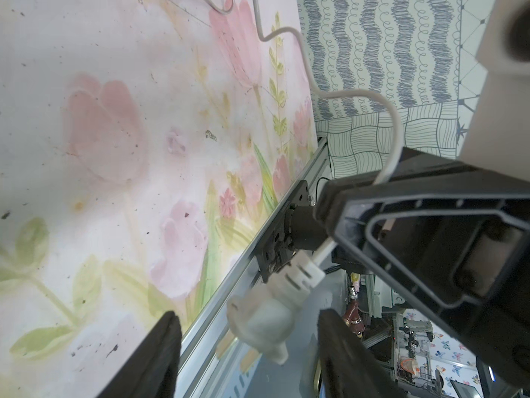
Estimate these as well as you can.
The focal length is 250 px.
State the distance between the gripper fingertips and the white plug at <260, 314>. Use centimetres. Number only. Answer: 0.7
